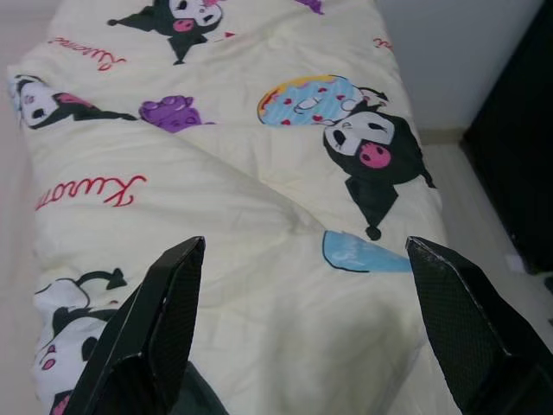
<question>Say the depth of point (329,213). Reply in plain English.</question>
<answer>The range from the camera to point (329,213) is 16.2 inches.</answer>
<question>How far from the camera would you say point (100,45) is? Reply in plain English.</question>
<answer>The camera sees point (100,45) at a depth of 25.5 inches.</answer>
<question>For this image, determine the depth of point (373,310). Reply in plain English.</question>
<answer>Looking through the camera, point (373,310) is about 10.7 inches away.</answer>
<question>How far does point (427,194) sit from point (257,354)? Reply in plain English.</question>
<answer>Taking depth into account, point (257,354) and point (427,194) are 11.4 inches apart.</answer>
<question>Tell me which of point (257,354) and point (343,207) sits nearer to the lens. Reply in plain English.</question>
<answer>In this photo, of point (257,354) and point (343,207), the one closer to the camera is point (257,354).</answer>
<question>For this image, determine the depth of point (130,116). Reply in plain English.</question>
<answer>From the viewpoint of this photo, point (130,116) is 18.2 inches away.</answer>
